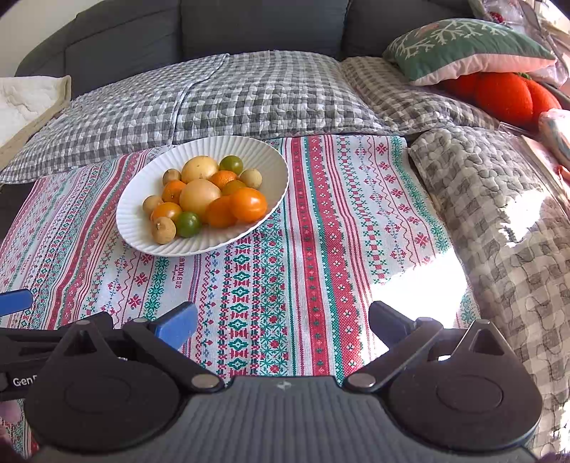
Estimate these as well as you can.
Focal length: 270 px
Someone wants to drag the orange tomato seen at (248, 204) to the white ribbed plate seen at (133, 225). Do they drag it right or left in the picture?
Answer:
left
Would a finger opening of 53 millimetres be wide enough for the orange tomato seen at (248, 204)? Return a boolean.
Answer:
true
